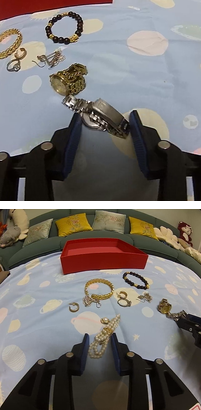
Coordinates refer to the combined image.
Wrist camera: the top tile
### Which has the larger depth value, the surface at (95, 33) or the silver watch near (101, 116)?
the surface at (95, 33)

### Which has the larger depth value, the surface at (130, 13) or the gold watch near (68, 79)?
the surface at (130, 13)

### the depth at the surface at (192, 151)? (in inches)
approximately 4.3 inches

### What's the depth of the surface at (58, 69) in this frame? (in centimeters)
approximately 16.2 centimeters

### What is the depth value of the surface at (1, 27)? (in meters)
approximately 0.225 meters

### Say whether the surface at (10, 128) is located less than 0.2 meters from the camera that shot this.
yes

